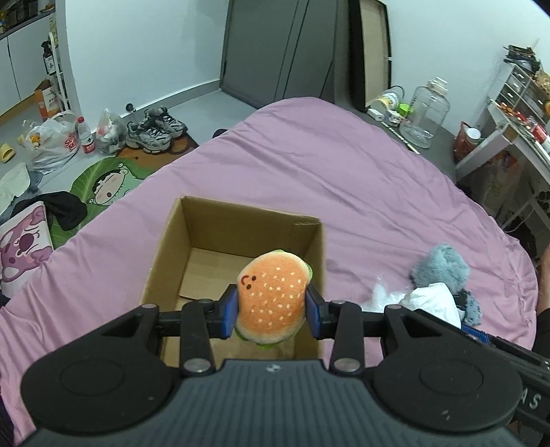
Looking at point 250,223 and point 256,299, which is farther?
point 250,223

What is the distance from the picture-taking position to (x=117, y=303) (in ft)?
0.851

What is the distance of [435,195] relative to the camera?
478mm

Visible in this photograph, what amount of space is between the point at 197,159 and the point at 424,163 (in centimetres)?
51.8

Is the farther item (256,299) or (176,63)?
(176,63)

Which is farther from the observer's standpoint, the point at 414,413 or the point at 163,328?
the point at 163,328

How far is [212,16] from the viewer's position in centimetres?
103.4

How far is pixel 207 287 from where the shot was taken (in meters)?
0.293

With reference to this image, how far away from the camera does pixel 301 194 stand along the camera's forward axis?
0.407 m

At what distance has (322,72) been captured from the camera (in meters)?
1.049

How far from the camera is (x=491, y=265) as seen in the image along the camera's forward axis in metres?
0.390

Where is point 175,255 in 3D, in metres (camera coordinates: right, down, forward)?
(-0.103, 0.027, 0.259)

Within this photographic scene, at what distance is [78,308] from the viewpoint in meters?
0.240

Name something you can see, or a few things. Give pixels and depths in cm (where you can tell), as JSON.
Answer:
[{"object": "floor mat", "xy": [107, 186], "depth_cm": 90.1}, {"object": "roll", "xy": [433, 299], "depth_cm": 13.2}, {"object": "purple bed sheet", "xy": [309, 165], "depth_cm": 44.7}, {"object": "glass jar", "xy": [426, 113]}, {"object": "plush burger toy", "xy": [273, 295], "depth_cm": 12.9}, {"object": "open cardboard box", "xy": [172, 234], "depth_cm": 24.2}]

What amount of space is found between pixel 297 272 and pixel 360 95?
2.500 feet

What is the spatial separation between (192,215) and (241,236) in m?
0.061

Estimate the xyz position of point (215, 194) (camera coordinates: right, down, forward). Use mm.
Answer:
(-87, -53, 379)

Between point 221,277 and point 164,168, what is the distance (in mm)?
225
